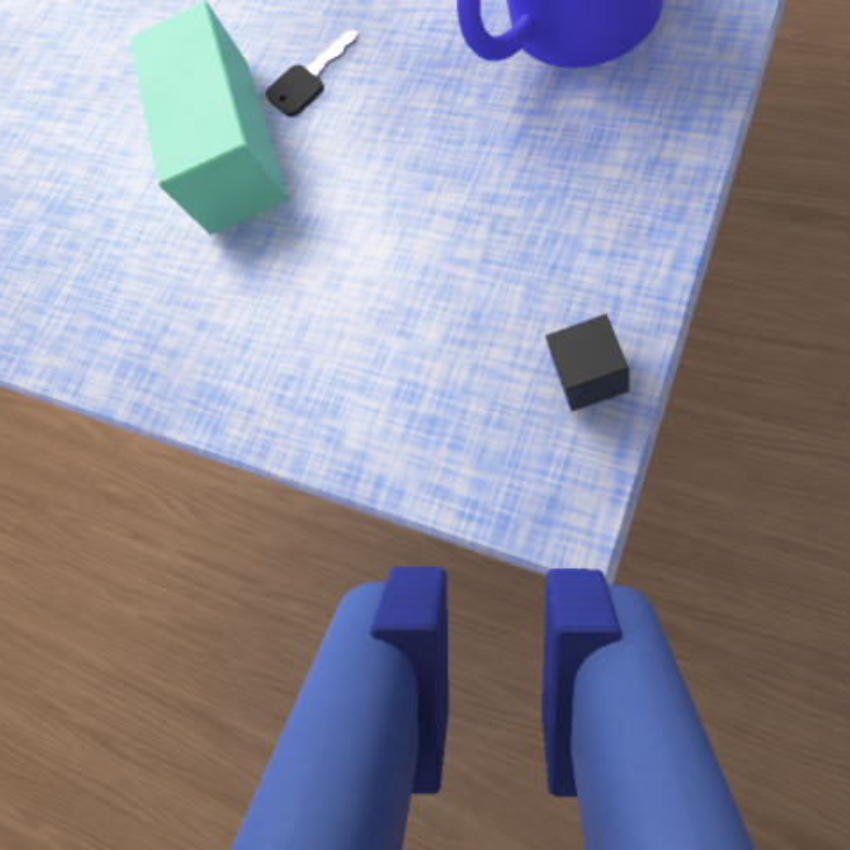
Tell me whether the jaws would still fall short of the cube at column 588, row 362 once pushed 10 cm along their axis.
yep
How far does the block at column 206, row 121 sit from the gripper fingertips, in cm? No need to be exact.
About 30 cm from the block at column 206, row 121.
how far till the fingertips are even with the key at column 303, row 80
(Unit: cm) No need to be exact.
The key at column 303, row 80 is 30 cm ahead.
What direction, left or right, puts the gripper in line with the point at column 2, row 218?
Confirmed: left.
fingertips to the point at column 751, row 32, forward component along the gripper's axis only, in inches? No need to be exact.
It's 10 in.
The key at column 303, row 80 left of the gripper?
yep
